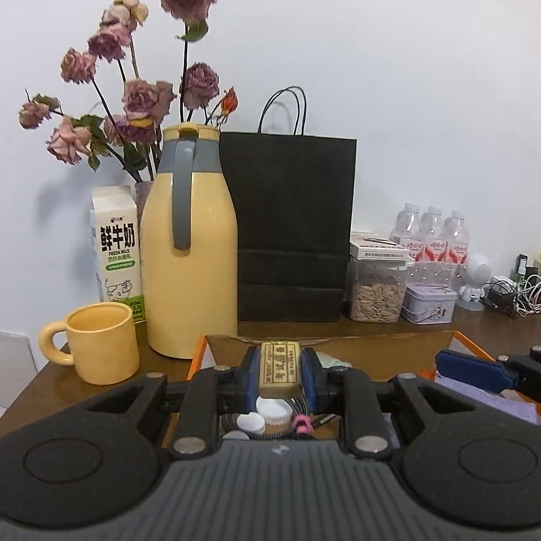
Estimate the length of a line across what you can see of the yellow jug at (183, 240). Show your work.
True size: about 13.0 cm
Edge pixels: (140, 240), (237, 240)
Size in pixels = 237 - 140 = 97 px
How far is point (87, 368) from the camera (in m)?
0.318
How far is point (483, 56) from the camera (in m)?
0.525
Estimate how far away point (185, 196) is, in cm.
31.8
